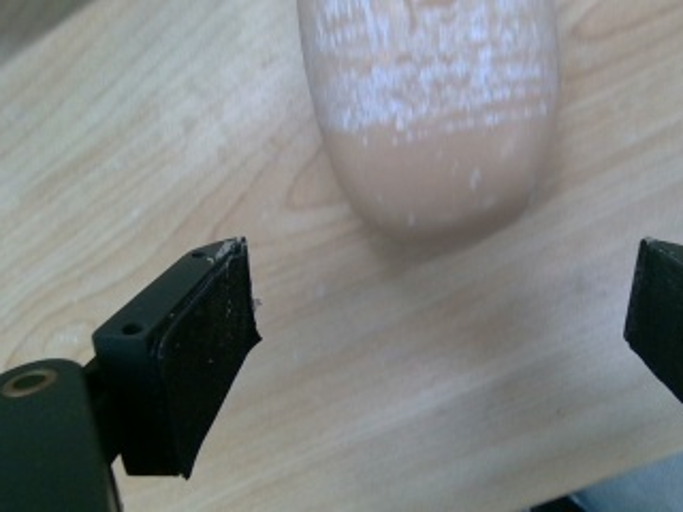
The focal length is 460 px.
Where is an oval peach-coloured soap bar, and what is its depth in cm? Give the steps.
Location: (432, 69)
Edge pixels: (319, 119), (553, 119)
Size in pixels = 553 − 319 = 234 px
Actual size ≈ 5.4 cm
Depth = focal length × actual size ÷ size in pixels = 460 × 5.4 ÷ 234 = 10.6 cm
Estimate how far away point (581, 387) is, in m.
0.143
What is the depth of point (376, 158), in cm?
10.6
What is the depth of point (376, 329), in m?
0.145
